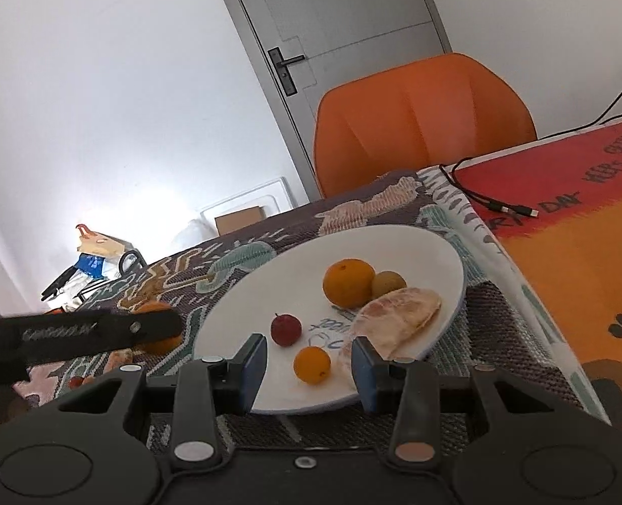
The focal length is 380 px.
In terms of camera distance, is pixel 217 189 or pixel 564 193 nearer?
pixel 564 193

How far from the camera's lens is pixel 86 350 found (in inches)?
5.64

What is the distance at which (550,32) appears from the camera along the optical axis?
713 mm

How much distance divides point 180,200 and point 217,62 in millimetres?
725

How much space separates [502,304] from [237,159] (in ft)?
5.513

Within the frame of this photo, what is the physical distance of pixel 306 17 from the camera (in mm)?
1449

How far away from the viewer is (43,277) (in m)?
2.115

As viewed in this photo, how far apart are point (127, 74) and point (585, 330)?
1993 mm

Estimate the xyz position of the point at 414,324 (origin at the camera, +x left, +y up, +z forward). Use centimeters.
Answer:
(-6.7, -4.6, 23.4)

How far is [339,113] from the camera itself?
75.8 centimetres

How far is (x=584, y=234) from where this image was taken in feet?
0.880

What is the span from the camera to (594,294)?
211mm

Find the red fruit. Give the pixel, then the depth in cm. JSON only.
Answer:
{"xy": [284, 329], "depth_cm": 28.4}

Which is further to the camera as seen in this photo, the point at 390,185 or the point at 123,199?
the point at 123,199

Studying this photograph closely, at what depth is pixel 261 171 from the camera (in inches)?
70.06

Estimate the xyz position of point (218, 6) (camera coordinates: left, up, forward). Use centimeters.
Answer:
(41.9, 113.1, 142.9)

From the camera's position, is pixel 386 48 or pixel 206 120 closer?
pixel 386 48

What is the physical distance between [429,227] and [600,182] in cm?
21.9
